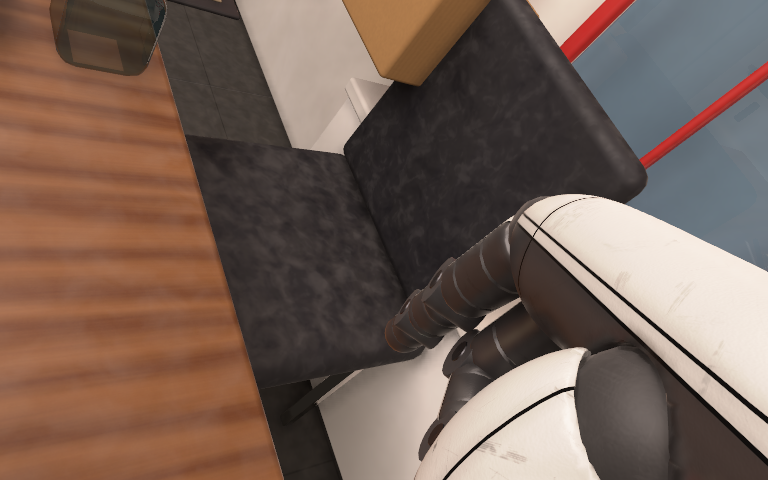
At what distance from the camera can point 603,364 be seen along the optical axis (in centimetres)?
10.1

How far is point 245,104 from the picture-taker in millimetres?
2088

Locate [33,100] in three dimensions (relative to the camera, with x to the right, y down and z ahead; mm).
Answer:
(-403, -160, 653)

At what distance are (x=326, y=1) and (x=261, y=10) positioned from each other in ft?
1.483

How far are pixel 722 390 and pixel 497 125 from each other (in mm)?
919

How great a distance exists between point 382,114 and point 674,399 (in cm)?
113.4

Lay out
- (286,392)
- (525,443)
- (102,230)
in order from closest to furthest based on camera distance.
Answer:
(525,443) < (102,230) < (286,392)

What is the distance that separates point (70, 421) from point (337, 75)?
61.54 inches

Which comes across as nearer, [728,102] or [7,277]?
[7,277]

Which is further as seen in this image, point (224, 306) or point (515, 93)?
point (515, 93)

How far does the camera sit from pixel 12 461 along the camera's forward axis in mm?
452

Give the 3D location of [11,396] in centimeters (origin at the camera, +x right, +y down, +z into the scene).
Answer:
(-31.3, 13.1, 47.7)

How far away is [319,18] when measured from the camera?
1.960 metres

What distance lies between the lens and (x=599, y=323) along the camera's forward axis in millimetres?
111

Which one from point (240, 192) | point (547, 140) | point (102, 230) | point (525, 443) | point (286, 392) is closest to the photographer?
point (525, 443)

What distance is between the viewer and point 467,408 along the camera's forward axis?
4.44 inches

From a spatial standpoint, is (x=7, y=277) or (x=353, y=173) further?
(x=353, y=173)

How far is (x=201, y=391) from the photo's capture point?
0.572 metres

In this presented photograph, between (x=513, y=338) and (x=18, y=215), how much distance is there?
1.814ft

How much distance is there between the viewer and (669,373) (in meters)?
0.091

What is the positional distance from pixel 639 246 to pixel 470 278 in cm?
8.7

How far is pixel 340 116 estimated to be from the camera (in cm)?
137.5

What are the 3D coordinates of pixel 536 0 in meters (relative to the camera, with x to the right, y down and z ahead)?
(0.352, -0.553, 1.311)
